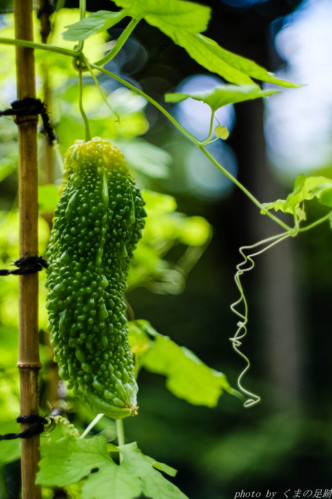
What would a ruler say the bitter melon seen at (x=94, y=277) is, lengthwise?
0.179m.

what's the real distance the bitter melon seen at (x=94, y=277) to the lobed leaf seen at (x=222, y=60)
0.168m.

